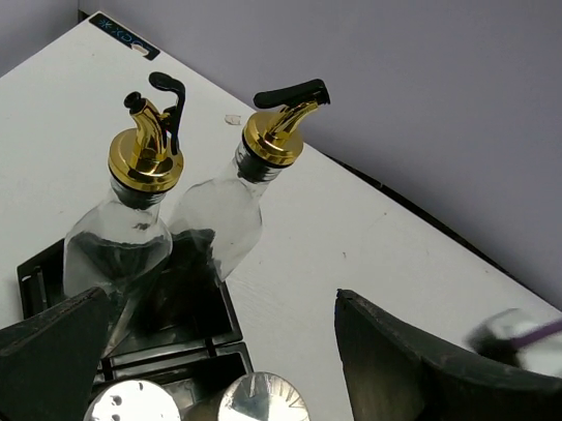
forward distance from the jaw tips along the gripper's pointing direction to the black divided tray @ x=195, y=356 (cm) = 6.9
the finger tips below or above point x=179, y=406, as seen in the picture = above
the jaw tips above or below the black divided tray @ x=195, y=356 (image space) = above
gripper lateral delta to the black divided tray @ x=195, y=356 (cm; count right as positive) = -2.9
